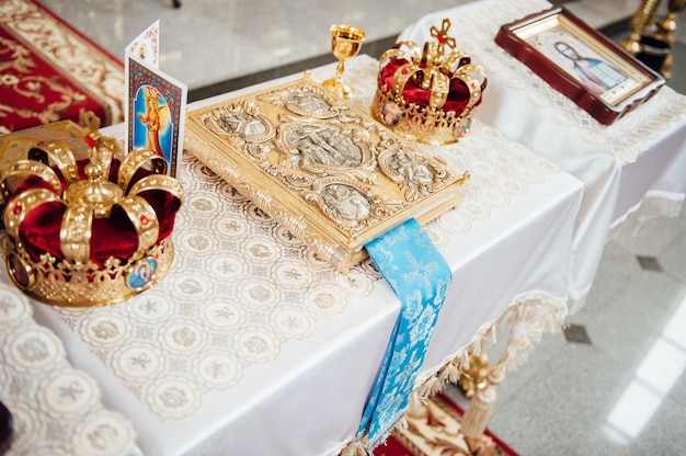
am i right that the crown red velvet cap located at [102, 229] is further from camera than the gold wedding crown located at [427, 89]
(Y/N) N
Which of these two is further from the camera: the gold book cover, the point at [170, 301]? the gold book cover
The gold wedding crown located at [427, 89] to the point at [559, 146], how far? approximately 0.31 m
